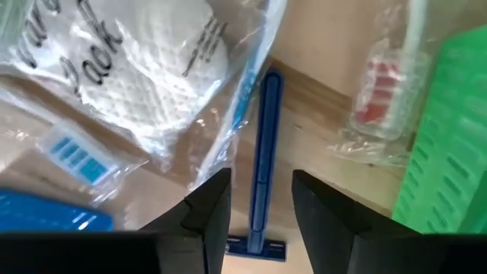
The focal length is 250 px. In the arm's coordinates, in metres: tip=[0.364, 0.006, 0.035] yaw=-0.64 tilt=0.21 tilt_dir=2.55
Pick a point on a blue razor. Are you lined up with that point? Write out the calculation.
Blue razor: at (262, 153)
Going straight down, the gripper lands at: (272, 162)
Offset right in the image ≈ -0.006 m
Offset up in the image ≈ 0.006 m
Image right, in the arm's axes = (cos(yaw), sin(yaw)) = (cos(-0.64), sin(-0.64)) = (0.802, -0.597)
Image up, in the arm's axes = (-sin(yaw), cos(yaw)) = (0.597, 0.802)
Move = offset right × image right + offset up × image up = -0.006 × (0.802, -0.597) + 0.006 × (0.597, 0.802) = (-0.001, 0.008) m
New position = tip + move = (0.364, 0.006) + (-0.001, 0.008) = (0.363, 0.014) m
Distance to move = √((-0.001)² + 0.008²) = 0.008 m
Lined up (within 0.02 m)? 0.008 < 0.02, so yes
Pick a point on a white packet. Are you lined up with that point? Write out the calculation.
White packet: at (153, 69)
Going straight down, the gripper lands at: (272, 162)
Offset right in the image ≈ -0.044 m
Offset up in the image ≈ 0.049 m
Image right, in the arm's axes = (cos(yaw), sin(yaw)) = (cos(-0.64), sin(-0.64)) = (0.802, -0.597)
Image up, in the arm's axes = (-sin(yaw), cos(yaw)) = (0.597, 0.802)
Move = offset right × image right + offset up × image up = -0.044 × (0.802, -0.597) + 0.049 × (0.597, 0.802) = (-0.006, 0.066) m
New position = tip + move = (0.364, 0.006) + (-0.006, 0.066) = (0.358, 0.072) m
Distance to move = √((-0.006)² + 0.066²) = 0.066 m
Lined up (within 0.02 m)? 0.066 ≥ 0.02, so no
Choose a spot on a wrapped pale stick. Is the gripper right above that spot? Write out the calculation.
Wrapped pale stick: at (377, 107)
Going straight down, the gripper lands at: (272, 162)
Offset right in the image ≈ 0.047 m
Offset up in the image ≈ 0.030 m
Image right, in the arm's axes = (cos(yaw), sin(yaw)) = (cos(-0.64), sin(-0.64)) = (0.802, -0.597)
Image up, in the arm's axes = (-sin(yaw), cos(yaw)) = (0.597, 0.802)
Move = offset right × image right + offset up × image up = 0.047 × (0.802, -0.597) + 0.030 × (0.597, 0.802) = (0.056, -0.004) m
New position = tip + move = (0.364, 0.006) + (0.056, -0.004) = (0.420, 0.002) m
Distance to move = √(0.056² + (-0.004)²) = 0.056 m
Lined up (within 0.02 m)? 0.056 ≥ 0.02, so no
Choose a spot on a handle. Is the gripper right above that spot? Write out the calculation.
Handle: at (266, 122)
Going straight down, the gripper lands at: (272, 162)
Offset right in the image ≈ -0.004 m
Offset up in the image ≈ 0.022 m
Image right, in the arm's axes = (cos(yaw), sin(yaw)) = (cos(-0.64), sin(-0.64)) = (0.802, -0.597)
Image up, in the arm's axes = (-sin(yaw), cos(yaw)) = (0.597, 0.802)
Move = offset right × image right + offset up × image up = -0.004 × (0.802, -0.597) + 0.022 × (0.597, 0.802) = (0.010, 0.020) m
New position = tip + move = (0.364, 0.006) + (0.010, 0.020) = (0.374, 0.026) m
Distance to move = √(0.010² + 0.020²) = 0.022 m
Lined up (within 0.02 m)? 0.022 ≥ 0.02, so no
